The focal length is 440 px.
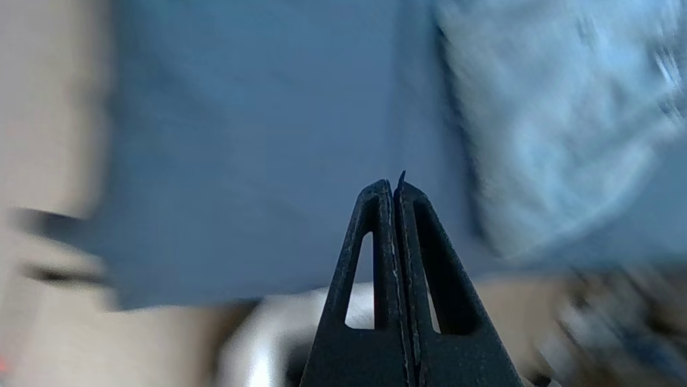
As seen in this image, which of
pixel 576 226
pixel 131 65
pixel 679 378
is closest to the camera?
pixel 131 65

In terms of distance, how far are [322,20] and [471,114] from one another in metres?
0.180

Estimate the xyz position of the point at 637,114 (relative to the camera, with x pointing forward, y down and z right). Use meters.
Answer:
(0.534, -0.096, 0.360)

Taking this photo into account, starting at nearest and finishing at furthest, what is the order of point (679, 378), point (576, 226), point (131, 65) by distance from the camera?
point (131, 65) → point (576, 226) → point (679, 378)

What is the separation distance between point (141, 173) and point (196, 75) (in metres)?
0.090

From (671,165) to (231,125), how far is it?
0.569 meters

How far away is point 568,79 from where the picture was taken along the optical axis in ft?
1.605

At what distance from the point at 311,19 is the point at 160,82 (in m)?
0.134

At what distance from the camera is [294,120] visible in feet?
1.250

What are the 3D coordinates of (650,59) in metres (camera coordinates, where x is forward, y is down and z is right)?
(0.529, -0.163, 0.372)

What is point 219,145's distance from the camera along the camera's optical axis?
36.4 cm

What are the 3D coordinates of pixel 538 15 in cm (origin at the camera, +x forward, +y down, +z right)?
(46.6, -18.8, 20.6)

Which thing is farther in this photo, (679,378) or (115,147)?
(679,378)

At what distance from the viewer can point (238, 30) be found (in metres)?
0.359

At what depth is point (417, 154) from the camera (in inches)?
17.22

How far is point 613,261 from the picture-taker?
587 millimetres

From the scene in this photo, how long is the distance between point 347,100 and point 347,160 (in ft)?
0.176

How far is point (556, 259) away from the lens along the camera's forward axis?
0.547 m

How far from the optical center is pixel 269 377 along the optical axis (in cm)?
74.0

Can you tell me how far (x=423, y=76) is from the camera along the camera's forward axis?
42.9 cm

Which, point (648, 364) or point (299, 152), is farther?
point (648, 364)

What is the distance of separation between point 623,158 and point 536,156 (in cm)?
13.7

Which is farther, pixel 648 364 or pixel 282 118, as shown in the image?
pixel 648 364
